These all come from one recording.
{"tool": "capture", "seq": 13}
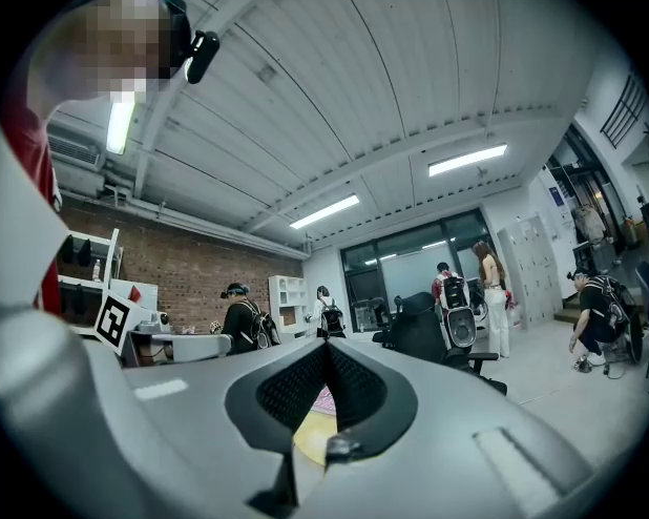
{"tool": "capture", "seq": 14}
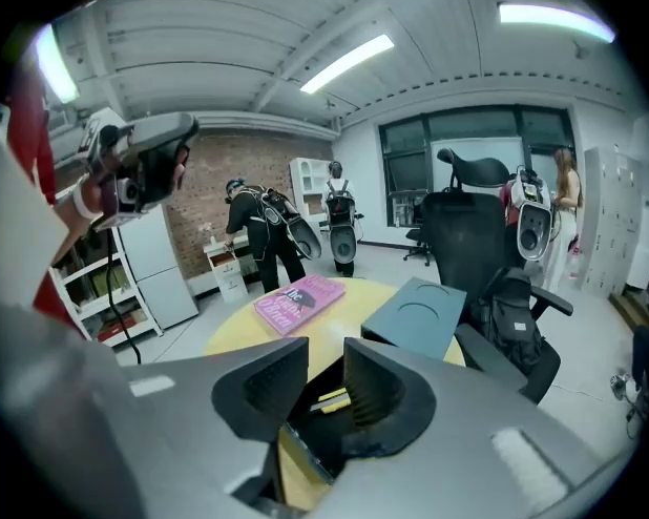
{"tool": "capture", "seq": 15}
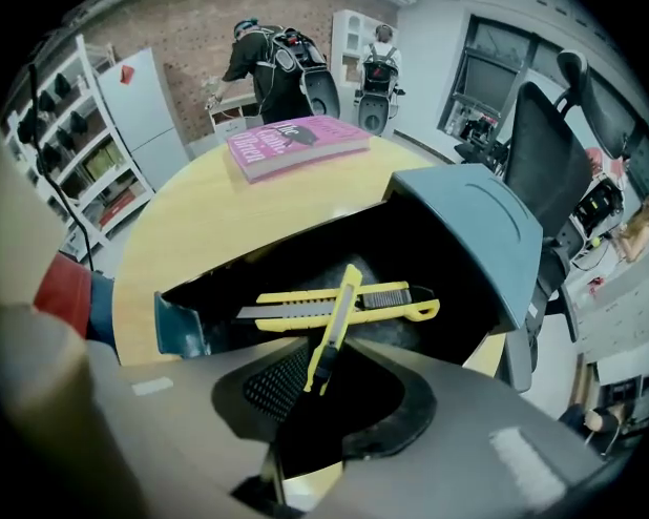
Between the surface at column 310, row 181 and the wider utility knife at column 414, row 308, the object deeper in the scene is the surface at column 310, row 181.
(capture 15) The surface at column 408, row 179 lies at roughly 0.11 metres from the camera.
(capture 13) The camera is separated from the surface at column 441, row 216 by 2.90 metres.
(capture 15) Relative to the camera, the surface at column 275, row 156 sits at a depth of 0.19 metres.
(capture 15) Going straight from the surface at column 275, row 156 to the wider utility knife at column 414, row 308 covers 0.25 metres.
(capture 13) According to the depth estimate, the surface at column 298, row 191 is 2.23 metres from the camera.
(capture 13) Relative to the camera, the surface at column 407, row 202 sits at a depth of 2.87 metres.
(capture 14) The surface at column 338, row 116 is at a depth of 2.63 metres.
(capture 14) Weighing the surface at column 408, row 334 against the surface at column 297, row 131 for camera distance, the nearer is the surface at column 408, row 334.
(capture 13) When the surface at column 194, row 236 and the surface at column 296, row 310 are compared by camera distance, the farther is the surface at column 296, row 310.
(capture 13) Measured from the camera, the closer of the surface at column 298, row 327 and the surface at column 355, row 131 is the surface at column 355, row 131.
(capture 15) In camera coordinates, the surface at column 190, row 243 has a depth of 0.15 metres.
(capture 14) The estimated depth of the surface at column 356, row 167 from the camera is 3.06 metres.
